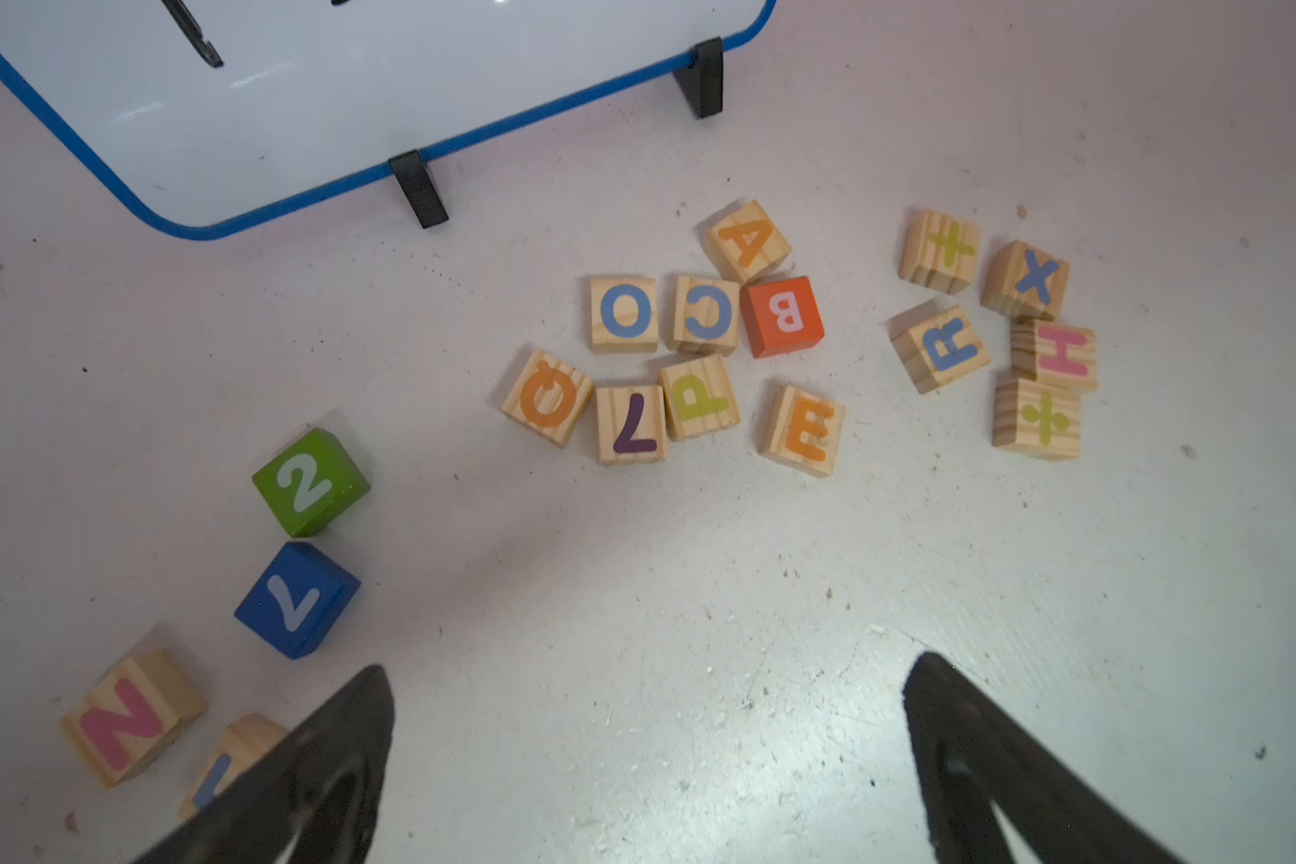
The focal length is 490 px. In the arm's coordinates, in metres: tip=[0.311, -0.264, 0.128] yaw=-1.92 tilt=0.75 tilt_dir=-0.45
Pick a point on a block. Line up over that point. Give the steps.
Block: pixel (136, 712)
Spot straight below the gripper: (604, 625)
Error right in the picture: about -0.166 m
Error up in the picture: about -0.023 m
Picture right, in the arm's axes = (cos(yaw), sin(yaw)) = (cos(-1.92), sin(-1.92)) = (-0.342, -0.940)
Picture up, in the arm's axes = (-sin(yaw), cos(yaw)) = (0.940, -0.342)
Move = error right * picture right + error up * picture up = -0.166 * (-0.342, -0.940) + (-0.023) * (0.940, -0.342) = (0.035, 0.164) m
Goal = tip + move = (0.311, -0.264) + (0.035, 0.164) = (0.346, -0.100) m
Length of the move = sqrt(0.035^2 + 0.164^2) = 0.168 m
Lined up before the move (within 0.02 m)? 0.168 >= 0.02, so no
